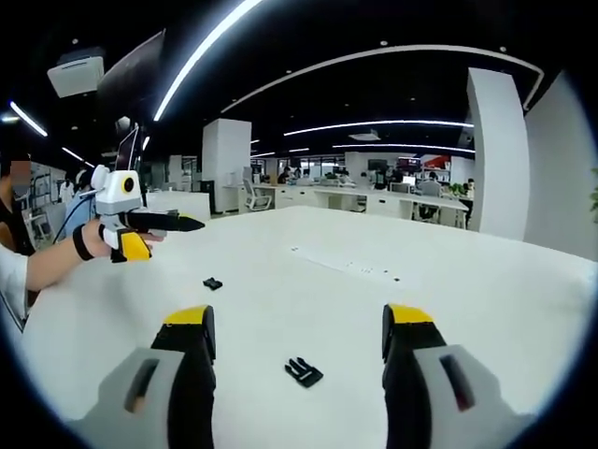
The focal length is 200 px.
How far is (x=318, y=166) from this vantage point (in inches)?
190.29

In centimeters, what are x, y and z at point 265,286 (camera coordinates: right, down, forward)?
(-5.1, 10.0, 29.6)

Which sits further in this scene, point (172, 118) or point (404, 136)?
point (404, 136)

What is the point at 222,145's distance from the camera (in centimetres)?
438.0

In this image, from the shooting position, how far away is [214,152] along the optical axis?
4.366 m

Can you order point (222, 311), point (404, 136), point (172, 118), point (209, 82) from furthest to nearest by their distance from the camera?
1. point (404, 136)
2. point (172, 118)
3. point (209, 82)
4. point (222, 311)

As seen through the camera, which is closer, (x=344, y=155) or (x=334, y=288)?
(x=334, y=288)

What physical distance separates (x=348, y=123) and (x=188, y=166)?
14.926 feet

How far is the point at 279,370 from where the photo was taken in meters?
0.142

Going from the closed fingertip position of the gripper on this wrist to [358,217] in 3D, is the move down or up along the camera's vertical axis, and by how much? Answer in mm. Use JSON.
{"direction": "up", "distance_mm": 82}

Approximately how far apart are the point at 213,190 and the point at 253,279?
4758 mm

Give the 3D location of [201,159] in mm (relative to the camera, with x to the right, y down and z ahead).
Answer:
(-2714, -1778, 4847)

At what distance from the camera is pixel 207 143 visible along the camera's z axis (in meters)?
4.524

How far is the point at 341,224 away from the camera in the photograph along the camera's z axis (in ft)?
2.495

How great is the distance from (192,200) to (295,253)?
1.876 meters

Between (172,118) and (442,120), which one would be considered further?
(172,118)

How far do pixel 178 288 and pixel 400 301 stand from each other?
13.43 inches

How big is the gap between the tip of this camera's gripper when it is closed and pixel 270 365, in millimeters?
88

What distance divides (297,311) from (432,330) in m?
0.192

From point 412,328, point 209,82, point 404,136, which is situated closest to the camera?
point 412,328

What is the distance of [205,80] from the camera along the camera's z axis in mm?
2512

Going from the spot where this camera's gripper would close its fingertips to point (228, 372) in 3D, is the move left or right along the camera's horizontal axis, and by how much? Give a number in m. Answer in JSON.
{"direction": "left", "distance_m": 0.074}

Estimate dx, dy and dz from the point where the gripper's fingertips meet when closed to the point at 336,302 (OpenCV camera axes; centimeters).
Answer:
(4.3, 5.6, 12.9)

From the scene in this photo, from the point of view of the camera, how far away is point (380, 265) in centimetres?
37.6

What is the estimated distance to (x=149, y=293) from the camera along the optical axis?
0.231 metres

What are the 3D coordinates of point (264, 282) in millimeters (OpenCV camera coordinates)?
(-54, 98, 308)

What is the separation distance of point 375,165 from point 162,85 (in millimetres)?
5026
